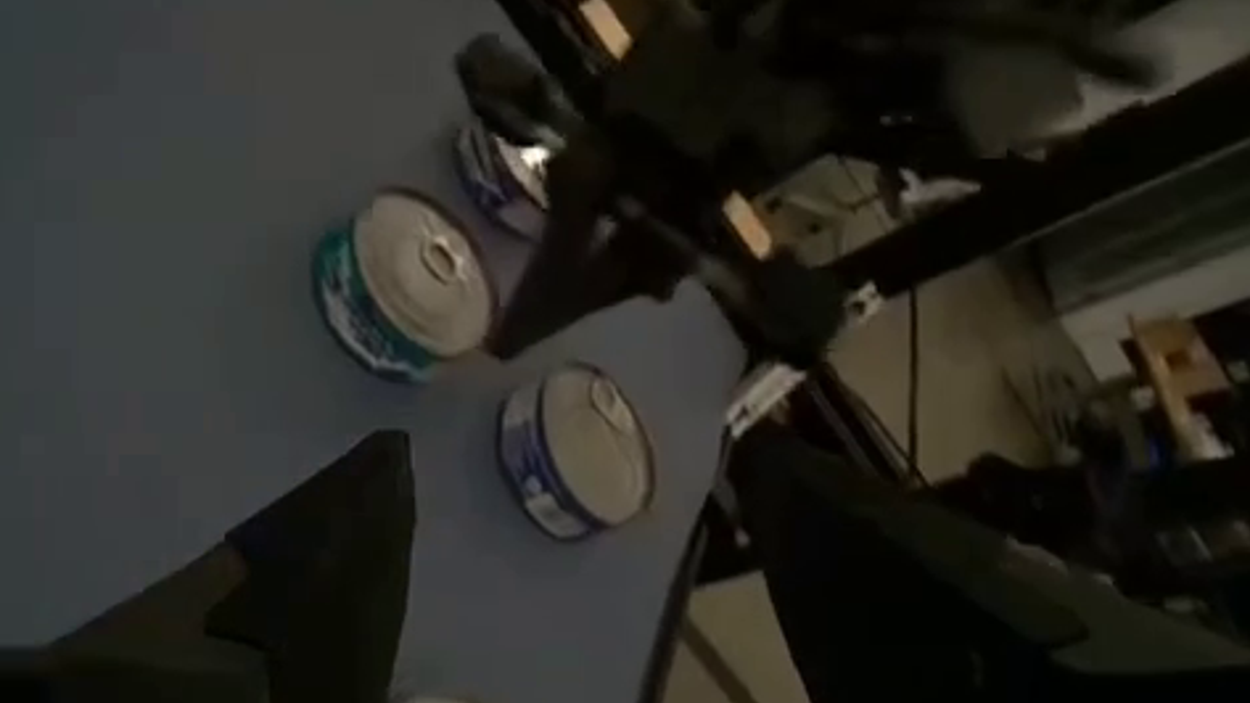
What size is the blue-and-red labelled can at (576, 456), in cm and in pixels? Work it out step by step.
True size ≈ 7.7 cm
Edges: (539, 382), (611, 526)
Size in the image = √((611 − 539)² + (526 − 382)²) = 161 px
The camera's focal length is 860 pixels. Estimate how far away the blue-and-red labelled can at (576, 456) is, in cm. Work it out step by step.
Depth = focal length × true size / size in the image = 860 × 7.7 / 161 = 41.1 cm
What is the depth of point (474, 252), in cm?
41.7
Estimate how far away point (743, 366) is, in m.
0.660
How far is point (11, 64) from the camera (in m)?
0.318
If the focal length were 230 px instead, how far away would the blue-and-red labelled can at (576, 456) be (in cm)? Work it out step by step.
Depth = focal length × true size / size in the image = 230 × 7.7 / 161 = 11.0 cm
